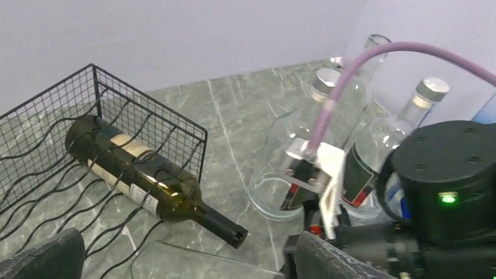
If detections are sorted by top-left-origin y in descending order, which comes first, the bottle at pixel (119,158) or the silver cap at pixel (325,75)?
the bottle

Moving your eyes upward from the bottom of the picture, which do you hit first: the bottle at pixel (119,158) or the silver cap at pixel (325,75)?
the bottle

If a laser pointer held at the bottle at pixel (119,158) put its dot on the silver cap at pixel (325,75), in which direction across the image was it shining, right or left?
right

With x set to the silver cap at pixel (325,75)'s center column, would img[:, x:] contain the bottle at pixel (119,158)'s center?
no

